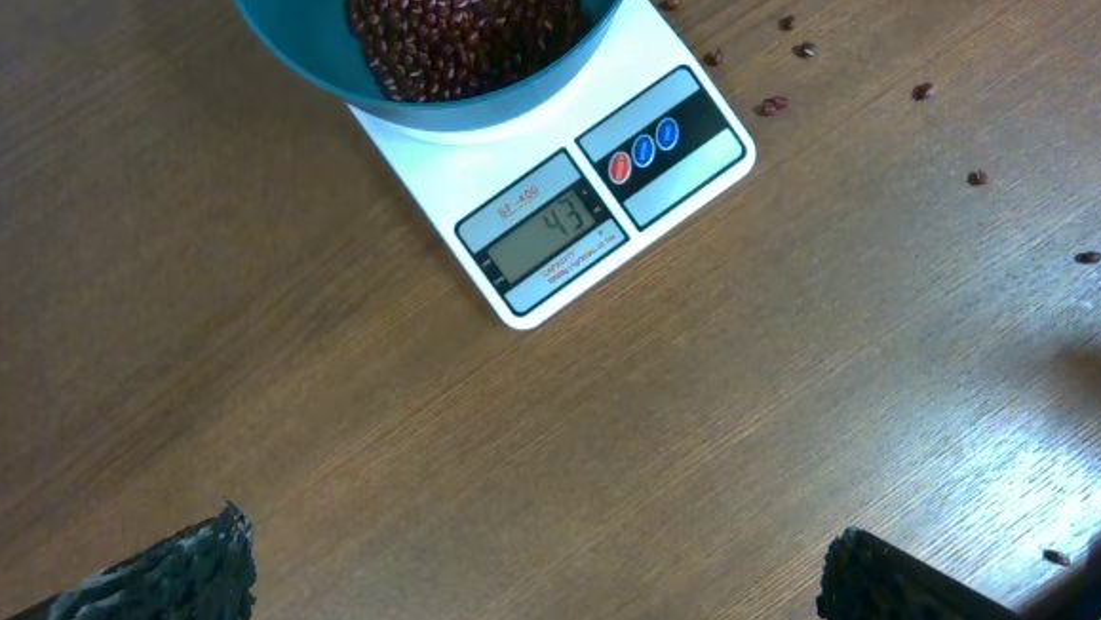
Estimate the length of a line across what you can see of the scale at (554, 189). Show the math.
Physical span ≈ 15.3 cm
Edge pixels: (435, 225), (686, 47)
Span in pixels = √((686 − 435)² + (225 − 47)²) = 308 px
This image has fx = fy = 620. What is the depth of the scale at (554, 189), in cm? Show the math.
Depth = focal length × physical span ÷ span in pixels = 620 × 15.3 ÷ 308 = 30.8 cm
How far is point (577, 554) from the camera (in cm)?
30.7
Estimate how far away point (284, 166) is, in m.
0.331
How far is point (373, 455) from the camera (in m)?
0.314
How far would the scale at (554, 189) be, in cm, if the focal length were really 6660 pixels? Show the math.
Depth = focal length × physical span ÷ span in pixels = 6660 × 15.3 ÷ 308 = 330.8 cm
